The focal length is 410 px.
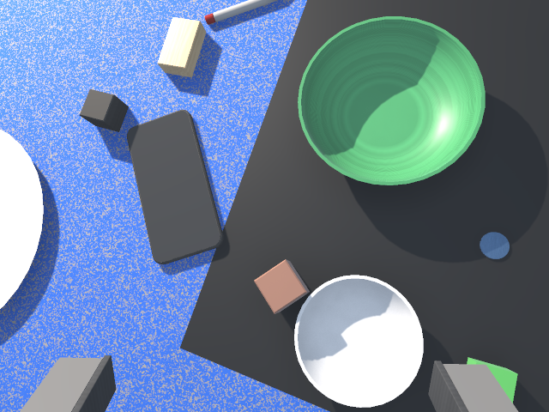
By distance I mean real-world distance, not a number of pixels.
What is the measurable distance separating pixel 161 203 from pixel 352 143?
0.672 ft

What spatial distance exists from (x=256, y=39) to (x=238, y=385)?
36.0cm

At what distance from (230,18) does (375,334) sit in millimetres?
370

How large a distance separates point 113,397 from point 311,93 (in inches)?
14.05

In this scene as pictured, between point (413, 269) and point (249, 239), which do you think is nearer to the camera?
point (413, 269)

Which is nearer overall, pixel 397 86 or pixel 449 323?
pixel 449 323

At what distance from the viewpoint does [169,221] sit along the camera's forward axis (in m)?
0.416

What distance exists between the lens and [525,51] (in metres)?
0.398

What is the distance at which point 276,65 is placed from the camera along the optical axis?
44.0 centimetres

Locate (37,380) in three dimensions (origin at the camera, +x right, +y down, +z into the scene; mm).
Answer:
(-243, 179, 416)

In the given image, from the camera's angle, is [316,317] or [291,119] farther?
[291,119]

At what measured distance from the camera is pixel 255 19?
0.456m

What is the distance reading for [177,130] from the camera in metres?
0.435

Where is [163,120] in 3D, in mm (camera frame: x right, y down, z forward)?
(-120, -93, 440)

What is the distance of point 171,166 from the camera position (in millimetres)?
428

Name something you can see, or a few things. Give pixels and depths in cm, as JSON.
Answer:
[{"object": "coin", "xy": [494, 245], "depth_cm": 36.6}, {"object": "bowl", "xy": [358, 341], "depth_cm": 36.8}, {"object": "block", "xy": [281, 286], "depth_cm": 35.9}, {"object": "phone", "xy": [174, 188], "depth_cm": 42.3}, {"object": "pen", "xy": [235, 10], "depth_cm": 45.2}]

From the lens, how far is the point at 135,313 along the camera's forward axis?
0.412m

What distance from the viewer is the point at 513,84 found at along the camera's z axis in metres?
0.394
